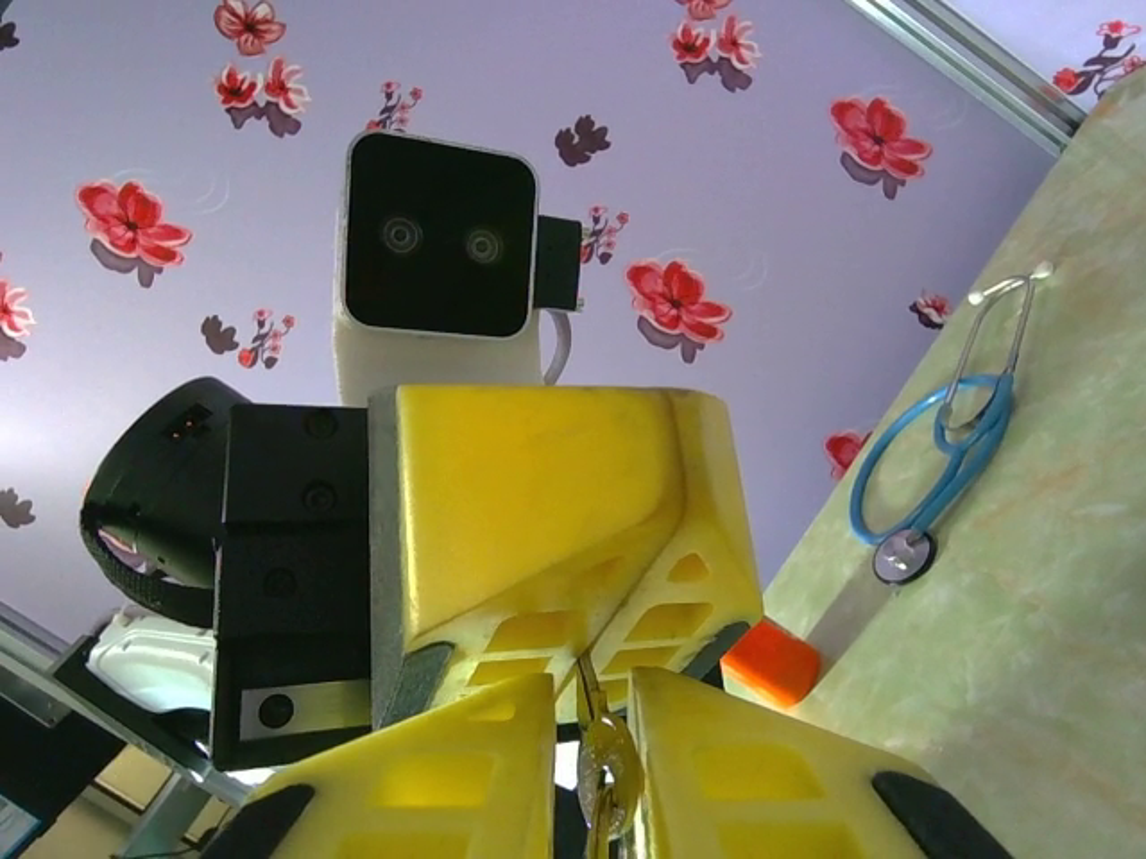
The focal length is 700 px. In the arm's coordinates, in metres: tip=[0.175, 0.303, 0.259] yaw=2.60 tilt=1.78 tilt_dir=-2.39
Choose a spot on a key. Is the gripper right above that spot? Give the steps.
Key: at (582, 686)
Going straight down, the gripper lands at: (591, 703)
Error right in the picture ≈ 0.000 m
Error up in the picture ≈ 0.004 m
Picture right, in the arm's axes = (cos(yaw), sin(yaw)) = (cos(2.60), sin(2.60)) = (-0.857, 0.516)
Picture up, in the arm's axes = (-sin(yaw), cos(yaw)) = (-0.516, -0.857)
Move = error right × picture right + error up × picture up = 0.000 × (-0.857, 0.516) + 0.004 × (-0.516, -0.857) = (-0.002, -0.003) m
Target = tip + move = (0.175, 0.303) + (-0.002, -0.003) = (0.173, 0.300) m
Length of the move = √((-0.002)² + (-0.003)²) = 0.004 m
Lined up (within 0.02 m)? 0.004 < 0.02, so yes
